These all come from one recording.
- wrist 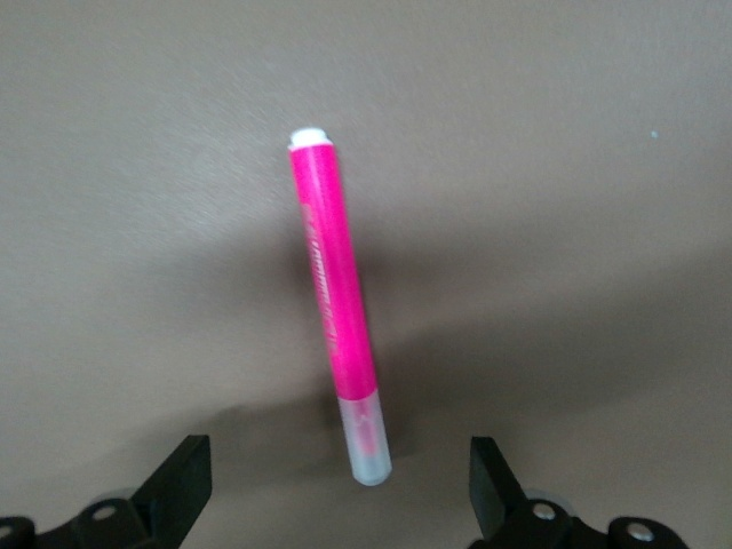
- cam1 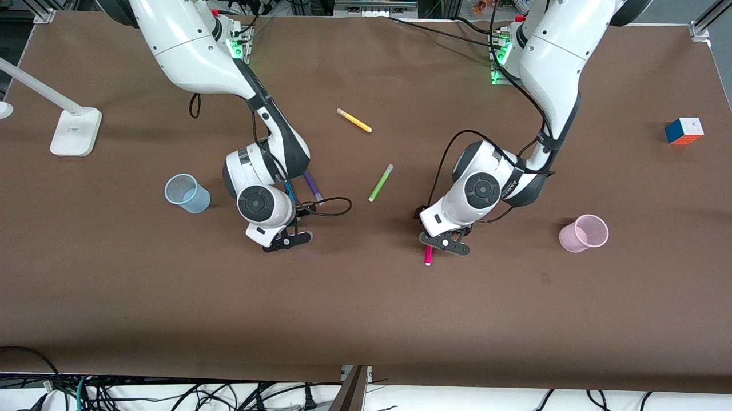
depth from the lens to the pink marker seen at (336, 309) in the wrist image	5.9 in
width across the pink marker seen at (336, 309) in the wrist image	0.6 in
